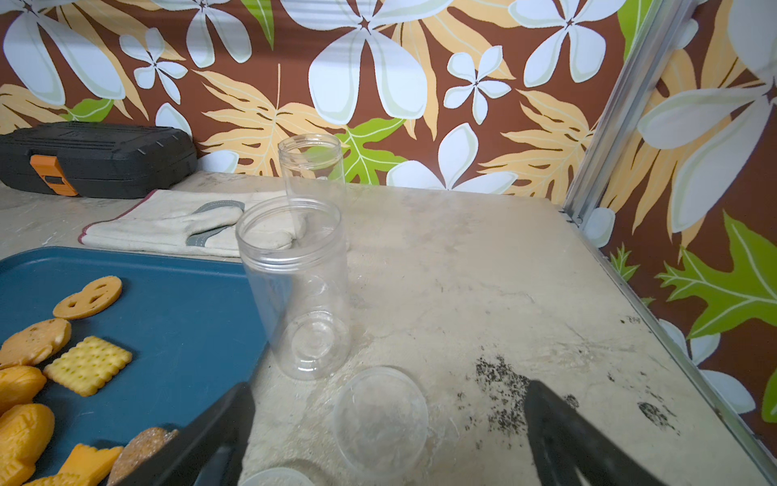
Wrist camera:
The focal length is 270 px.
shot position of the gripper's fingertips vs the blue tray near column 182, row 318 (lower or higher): lower
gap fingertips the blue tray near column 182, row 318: 24.0cm
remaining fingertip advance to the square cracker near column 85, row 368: 7.5cm
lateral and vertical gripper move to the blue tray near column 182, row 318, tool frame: left: 18.7cm and down: 8.0cm
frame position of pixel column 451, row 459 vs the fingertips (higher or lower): lower
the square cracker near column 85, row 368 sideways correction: left: 22.2cm
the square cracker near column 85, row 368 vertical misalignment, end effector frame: down: 7.8cm
